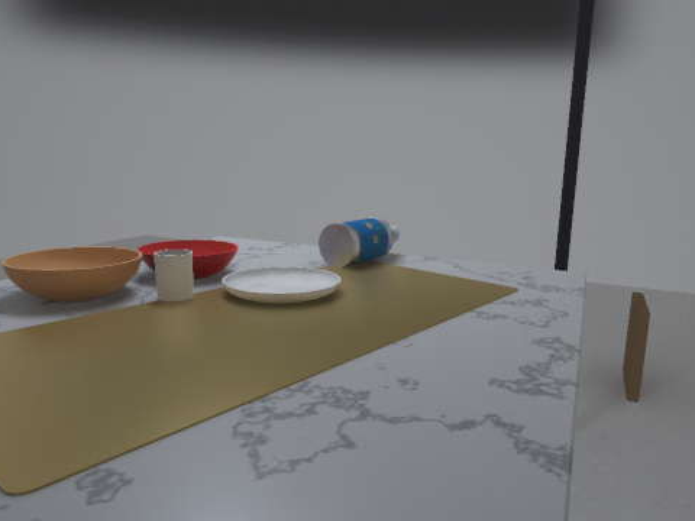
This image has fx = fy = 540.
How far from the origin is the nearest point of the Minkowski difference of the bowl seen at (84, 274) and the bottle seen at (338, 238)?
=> 254 mm
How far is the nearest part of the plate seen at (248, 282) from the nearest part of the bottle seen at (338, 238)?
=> 85 mm
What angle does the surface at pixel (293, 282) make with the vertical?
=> 88 degrees
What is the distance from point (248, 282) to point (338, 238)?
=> 166 mm
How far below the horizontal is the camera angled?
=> 11 degrees
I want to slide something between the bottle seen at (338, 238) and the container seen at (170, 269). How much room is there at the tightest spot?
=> 228 mm
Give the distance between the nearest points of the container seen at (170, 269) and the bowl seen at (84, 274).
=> 23 mm
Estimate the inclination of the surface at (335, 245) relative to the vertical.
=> 0 degrees
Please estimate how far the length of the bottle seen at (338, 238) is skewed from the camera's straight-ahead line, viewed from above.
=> 35 degrees
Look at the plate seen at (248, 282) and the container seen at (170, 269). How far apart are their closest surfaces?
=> 32 mm
